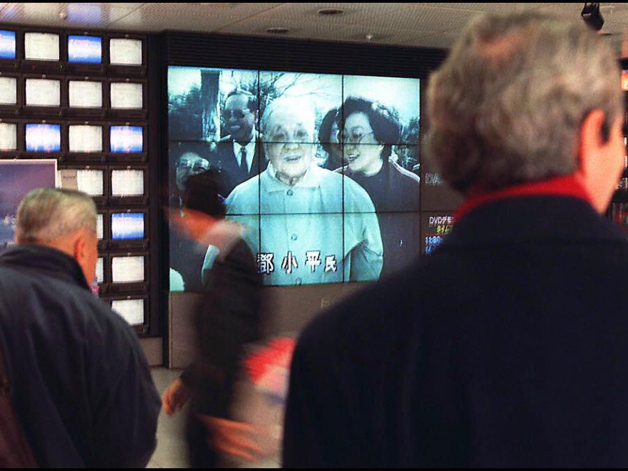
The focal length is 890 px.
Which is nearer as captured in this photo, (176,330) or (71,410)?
(71,410)

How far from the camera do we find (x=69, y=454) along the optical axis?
208 centimetres

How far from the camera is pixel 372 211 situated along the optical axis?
883 cm

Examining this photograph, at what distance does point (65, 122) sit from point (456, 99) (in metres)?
7.17

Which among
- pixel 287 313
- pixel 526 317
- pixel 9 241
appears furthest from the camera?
pixel 287 313

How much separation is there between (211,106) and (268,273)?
1636 mm

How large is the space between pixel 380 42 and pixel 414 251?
2114 millimetres

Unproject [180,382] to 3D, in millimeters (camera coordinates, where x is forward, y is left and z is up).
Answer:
(3512, 524, -578)

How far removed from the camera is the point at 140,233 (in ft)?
26.5

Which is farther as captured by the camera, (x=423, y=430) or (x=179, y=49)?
(x=179, y=49)

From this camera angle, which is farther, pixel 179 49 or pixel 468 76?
pixel 179 49

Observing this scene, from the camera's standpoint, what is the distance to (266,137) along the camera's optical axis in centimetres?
825

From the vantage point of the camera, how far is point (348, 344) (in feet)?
3.08

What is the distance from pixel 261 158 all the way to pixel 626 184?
481cm

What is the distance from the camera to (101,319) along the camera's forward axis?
7.22ft

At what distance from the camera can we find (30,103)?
7.58 metres

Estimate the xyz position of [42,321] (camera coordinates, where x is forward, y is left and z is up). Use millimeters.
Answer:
(2116, 640, -204)

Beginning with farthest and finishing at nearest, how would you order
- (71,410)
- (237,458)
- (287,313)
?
(287,313)
(237,458)
(71,410)

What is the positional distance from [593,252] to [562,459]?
0.21m

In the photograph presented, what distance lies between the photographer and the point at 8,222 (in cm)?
721

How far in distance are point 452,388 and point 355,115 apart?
25.8ft

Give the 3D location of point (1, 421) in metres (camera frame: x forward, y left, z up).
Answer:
(1.84, 0.64, -0.38)

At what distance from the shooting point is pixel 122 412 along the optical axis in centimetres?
220
